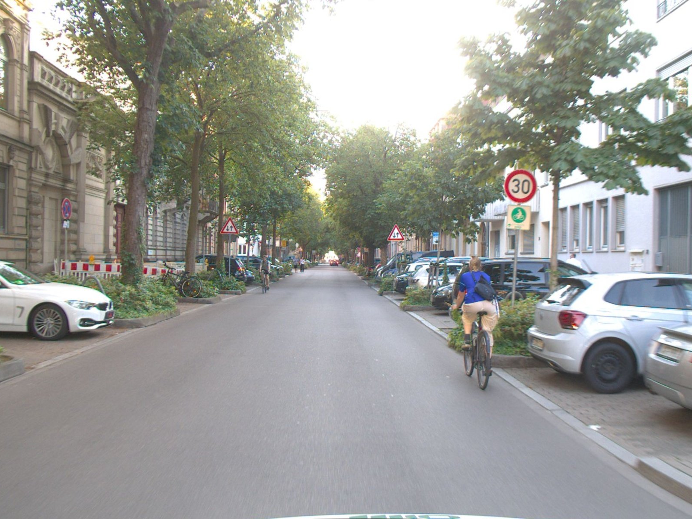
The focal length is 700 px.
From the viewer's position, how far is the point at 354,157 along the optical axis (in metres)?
44.7

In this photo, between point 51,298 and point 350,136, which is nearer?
point 51,298

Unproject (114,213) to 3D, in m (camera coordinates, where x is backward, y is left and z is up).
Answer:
(-33.29, 10.91, 2.07)

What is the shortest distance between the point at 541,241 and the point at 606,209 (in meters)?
6.55

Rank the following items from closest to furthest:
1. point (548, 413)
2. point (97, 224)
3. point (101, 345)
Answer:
point (548, 413), point (101, 345), point (97, 224)

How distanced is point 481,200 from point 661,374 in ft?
56.2

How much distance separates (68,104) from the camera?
27172 mm

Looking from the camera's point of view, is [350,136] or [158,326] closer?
[158,326]

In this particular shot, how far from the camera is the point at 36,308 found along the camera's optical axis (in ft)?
42.5

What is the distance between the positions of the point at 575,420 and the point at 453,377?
2764 millimetres

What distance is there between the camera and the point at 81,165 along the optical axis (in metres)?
29.0

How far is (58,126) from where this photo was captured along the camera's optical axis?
1049 inches

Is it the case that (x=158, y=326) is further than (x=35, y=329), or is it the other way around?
(x=158, y=326)

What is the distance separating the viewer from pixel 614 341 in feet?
28.7

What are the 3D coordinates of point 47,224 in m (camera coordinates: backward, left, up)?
(-26.88, 11.30, 1.26)

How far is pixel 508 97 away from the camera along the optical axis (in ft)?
36.9

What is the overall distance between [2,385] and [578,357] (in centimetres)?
709

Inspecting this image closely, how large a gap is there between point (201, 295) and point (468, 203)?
9.92 metres

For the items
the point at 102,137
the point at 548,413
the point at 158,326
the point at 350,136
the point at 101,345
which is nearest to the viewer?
the point at 548,413

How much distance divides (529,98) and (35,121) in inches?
771

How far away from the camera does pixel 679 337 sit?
683 cm

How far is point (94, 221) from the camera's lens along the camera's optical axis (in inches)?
1226

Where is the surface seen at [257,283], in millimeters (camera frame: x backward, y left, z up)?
(-40958, 5183, -1342)
